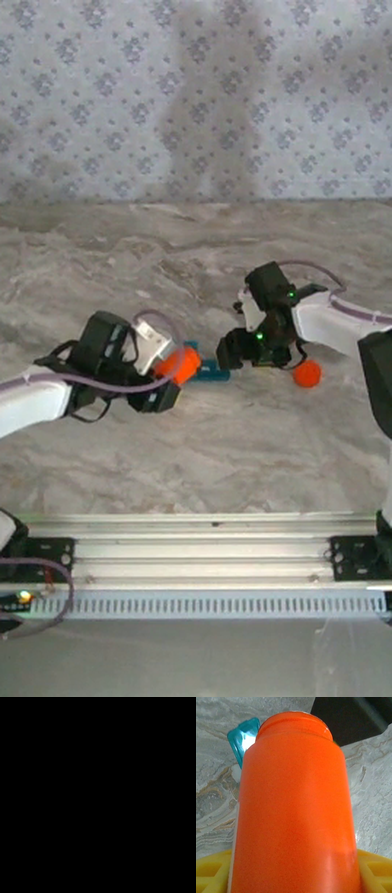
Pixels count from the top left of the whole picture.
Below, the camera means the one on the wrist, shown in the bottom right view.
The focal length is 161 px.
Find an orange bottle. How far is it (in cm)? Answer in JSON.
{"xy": [294, 811], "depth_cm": 5.7}
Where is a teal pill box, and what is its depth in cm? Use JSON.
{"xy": [243, 738], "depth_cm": 11.3}
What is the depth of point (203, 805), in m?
0.145
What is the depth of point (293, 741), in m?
0.064
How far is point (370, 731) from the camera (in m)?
0.114
